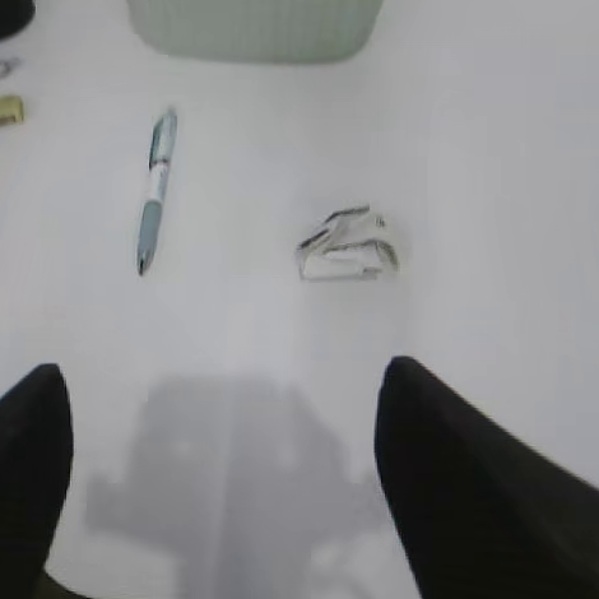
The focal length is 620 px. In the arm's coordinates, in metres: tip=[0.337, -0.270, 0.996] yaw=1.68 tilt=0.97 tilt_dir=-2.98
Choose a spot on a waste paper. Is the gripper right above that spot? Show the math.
Waste paper: at (348, 245)
Where the gripper would land: (254, 556)
Gap right in the image ≈ 0.065 m
Gap up in the image ≈ 0.173 m
Image right, in the arm's axes = (cos(yaw), sin(yaw)) = (cos(1.68), sin(1.68)) = (-0.109, 0.994)
Image up, in the arm's axes = (-sin(yaw), cos(yaw)) = (-0.994, -0.109)
Move = gap right × image right + gap up × image up = 0.065 × (-0.109, 0.994) + 0.173 × (-0.994, -0.109) = (-0.179, 0.046) m
New position = tip + move = (0.337, -0.270) + (-0.179, 0.046) = (0.158, -0.224) m
Length of the move = √((-0.179)² + 0.046²) = 0.185 m
Lined up (within 0.02 m)? 0.185 ≥ 0.02, so no
